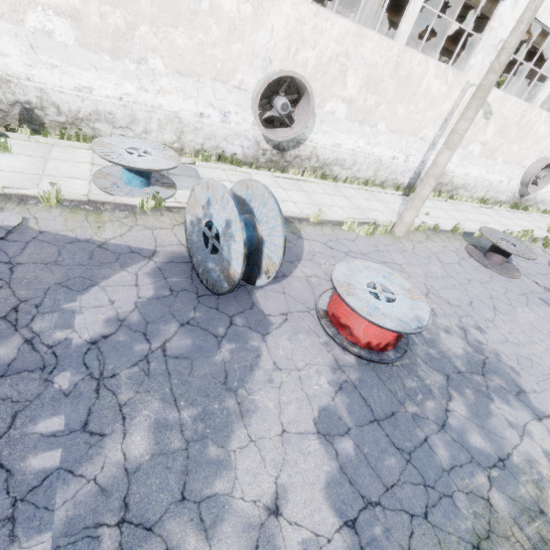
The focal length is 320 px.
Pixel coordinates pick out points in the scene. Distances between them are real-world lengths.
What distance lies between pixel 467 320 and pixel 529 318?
273 centimetres

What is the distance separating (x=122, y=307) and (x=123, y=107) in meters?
7.37

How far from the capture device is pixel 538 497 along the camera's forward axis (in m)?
4.80

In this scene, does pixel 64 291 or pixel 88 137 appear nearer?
pixel 64 291

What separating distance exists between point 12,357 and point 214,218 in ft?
11.0

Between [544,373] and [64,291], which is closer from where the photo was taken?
[64,291]

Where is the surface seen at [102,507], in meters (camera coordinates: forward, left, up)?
(3.30, 1.72, -2.32)

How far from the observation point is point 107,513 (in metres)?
3.28

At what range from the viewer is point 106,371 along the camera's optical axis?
437cm

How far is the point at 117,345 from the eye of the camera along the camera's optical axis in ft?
15.5

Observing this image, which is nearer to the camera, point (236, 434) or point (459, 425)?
point (236, 434)

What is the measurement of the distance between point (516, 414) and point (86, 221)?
366 inches

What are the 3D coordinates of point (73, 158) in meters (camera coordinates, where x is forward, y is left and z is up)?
(8.67, 5.52, 3.22)

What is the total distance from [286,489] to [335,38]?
40.8ft

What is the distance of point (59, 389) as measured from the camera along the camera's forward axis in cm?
403

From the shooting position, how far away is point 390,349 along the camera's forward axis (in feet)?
20.7

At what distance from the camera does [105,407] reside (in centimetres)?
402

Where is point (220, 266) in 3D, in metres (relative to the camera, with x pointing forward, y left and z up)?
(5.59, 0.95, 0.16)

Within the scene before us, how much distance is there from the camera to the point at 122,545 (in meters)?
3.14

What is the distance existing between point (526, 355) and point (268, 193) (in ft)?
24.0

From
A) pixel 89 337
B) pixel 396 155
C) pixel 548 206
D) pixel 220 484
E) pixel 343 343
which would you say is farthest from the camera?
pixel 548 206

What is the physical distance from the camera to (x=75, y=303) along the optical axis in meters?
5.07

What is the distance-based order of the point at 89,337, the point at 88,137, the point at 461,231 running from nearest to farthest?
the point at 89,337 < the point at 88,137 < the point at 461,231
